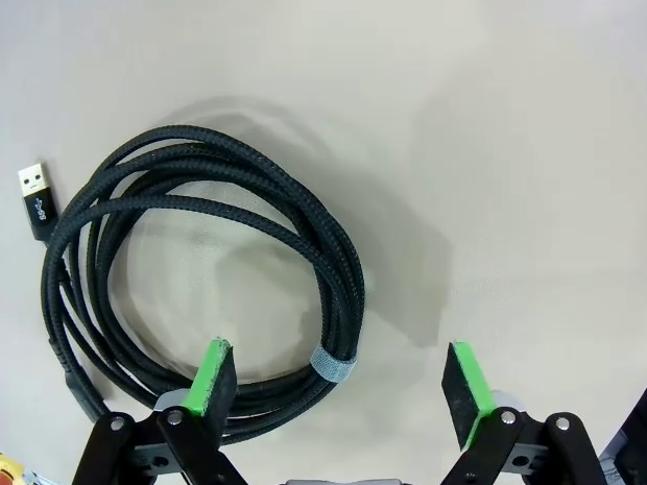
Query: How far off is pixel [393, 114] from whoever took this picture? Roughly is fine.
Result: approx. 5 in
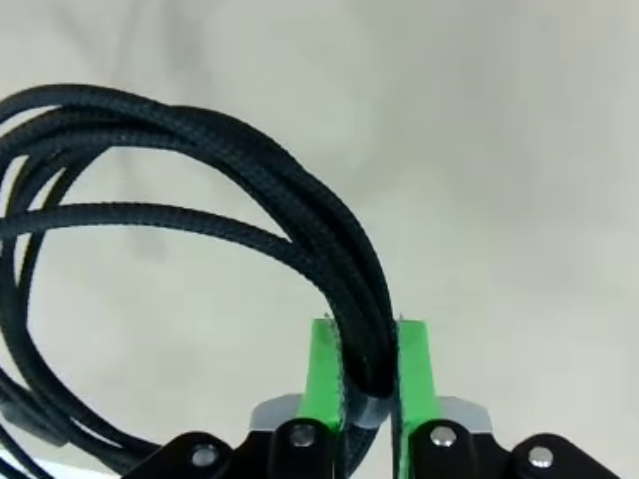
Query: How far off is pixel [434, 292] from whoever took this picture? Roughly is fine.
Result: approx. 12 in
